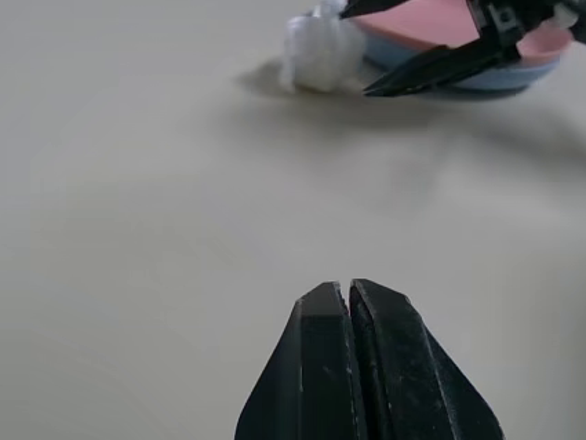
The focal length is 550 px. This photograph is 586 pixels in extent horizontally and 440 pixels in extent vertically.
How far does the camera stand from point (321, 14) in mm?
321

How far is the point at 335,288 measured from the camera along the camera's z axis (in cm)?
9.0

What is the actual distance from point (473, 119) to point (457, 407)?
0.32 meters

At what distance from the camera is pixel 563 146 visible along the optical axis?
344 millimetres

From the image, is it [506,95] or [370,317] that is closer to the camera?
[370,317]

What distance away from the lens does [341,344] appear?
0.236 ft

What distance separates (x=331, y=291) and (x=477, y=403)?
0.097 ft

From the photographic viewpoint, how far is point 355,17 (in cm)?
36.1

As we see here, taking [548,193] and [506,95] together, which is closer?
[548,193]

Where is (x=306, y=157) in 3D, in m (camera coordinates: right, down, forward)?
(0.007, -0.032, 0.285)

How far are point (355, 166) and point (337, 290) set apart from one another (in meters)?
0.20

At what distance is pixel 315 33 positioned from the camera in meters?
0.32

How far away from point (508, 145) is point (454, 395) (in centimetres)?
29.6

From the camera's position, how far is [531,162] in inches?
12.60

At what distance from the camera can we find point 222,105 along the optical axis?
1.039 feet

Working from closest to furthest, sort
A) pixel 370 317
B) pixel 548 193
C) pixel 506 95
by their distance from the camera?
pixel 370 317 → pixel 548 193 → pixel 506 95

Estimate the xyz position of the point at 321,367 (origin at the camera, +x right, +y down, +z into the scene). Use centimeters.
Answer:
(0.4, 1.9, 6.8)

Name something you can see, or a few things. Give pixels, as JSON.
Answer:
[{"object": "blue plate", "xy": [503, 73]}]
